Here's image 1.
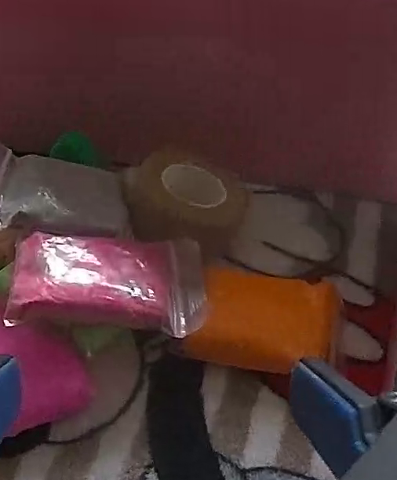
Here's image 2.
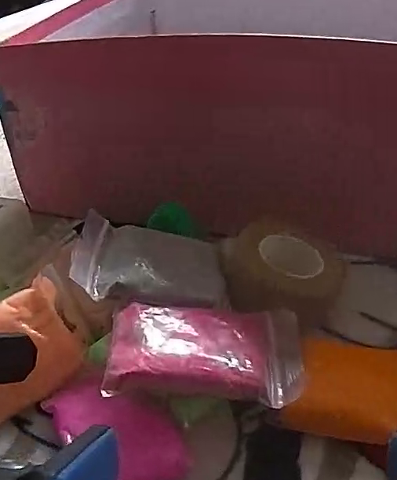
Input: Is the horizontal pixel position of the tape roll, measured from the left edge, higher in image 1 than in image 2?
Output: no
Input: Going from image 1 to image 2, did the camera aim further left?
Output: yes
